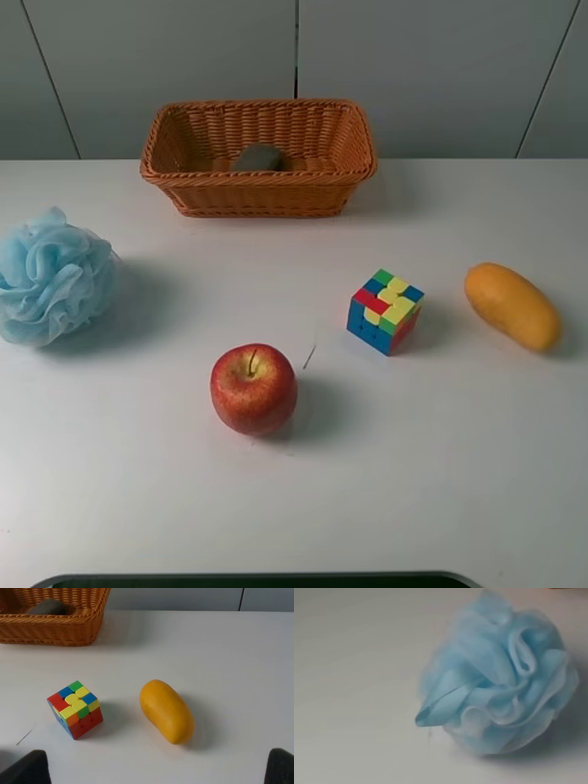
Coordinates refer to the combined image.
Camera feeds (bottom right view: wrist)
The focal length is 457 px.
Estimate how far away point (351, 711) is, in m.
0.492
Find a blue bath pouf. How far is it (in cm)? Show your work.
Pixel: (498, 694)
Opposite edges: (460, 745), (540, 614)
Apparent size = sqrt((540 - 460)^2 + (745 - 614)^2) = 153 px
Actual size ≈ 13.2 cm
Distance = focal length * actual size / apparent size = 457 * 13.2 / 153 = 39.4 cm
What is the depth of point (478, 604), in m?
0.407
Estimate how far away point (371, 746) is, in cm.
46.0
